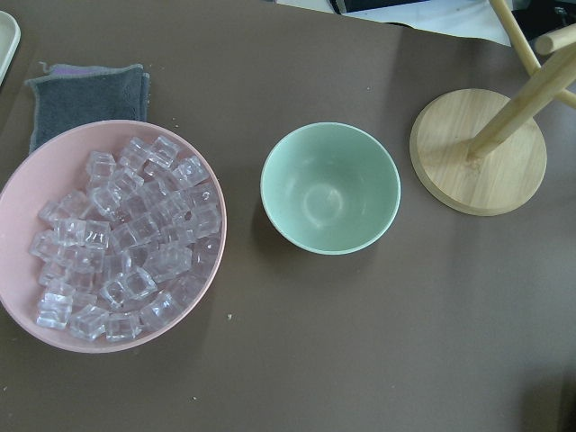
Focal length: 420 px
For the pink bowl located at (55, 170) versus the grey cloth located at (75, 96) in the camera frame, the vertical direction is down.
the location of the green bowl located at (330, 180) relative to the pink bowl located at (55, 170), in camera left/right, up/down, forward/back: 26 centimetres right, 0 centimetres down and 6 centimetres forward
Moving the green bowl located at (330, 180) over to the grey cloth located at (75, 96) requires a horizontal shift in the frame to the left.
